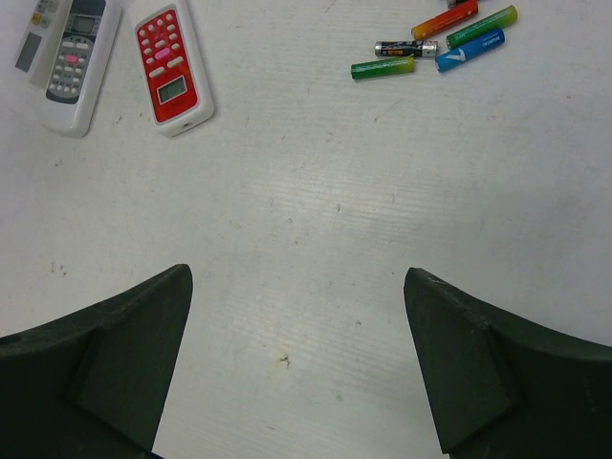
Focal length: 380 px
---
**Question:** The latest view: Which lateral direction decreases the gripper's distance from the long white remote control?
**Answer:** left

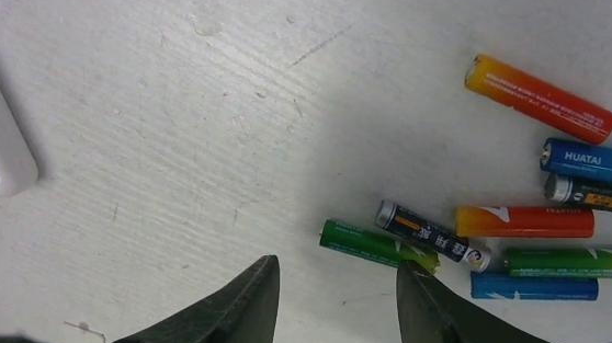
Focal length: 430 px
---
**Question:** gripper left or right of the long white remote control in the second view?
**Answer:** right

